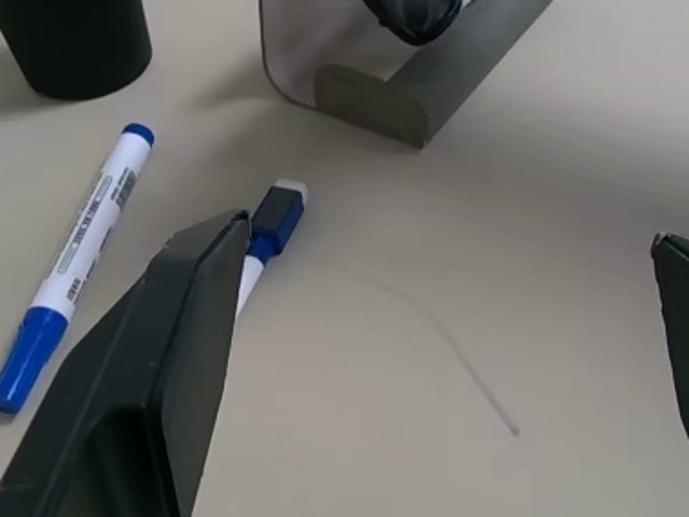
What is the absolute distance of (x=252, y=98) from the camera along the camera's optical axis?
340 millimetres

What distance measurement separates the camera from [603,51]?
1.154ft

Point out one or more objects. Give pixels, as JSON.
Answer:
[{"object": "grey glasses case", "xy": [420, 46]}]

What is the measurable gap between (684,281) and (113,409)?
87mm

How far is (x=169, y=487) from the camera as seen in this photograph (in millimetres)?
88

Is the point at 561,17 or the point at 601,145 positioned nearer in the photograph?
the point at 601,145

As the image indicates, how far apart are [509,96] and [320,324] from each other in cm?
15.1

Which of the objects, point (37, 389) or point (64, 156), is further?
point (64, 156)

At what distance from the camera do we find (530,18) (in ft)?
1.18

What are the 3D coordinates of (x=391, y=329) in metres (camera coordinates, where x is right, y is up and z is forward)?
(0.017, -0.025, 0.252)

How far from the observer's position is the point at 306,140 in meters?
0.32

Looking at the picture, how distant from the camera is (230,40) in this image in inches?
14.78

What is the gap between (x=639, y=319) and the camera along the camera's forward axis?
9.60 inches

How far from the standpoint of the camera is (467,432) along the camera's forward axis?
0.23 m

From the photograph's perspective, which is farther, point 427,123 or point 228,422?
point 427,123

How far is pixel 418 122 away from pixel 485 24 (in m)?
0.07

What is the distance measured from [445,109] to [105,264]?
153 mm

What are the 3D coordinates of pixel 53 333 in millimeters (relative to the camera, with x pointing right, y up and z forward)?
(-97, -25, 246)
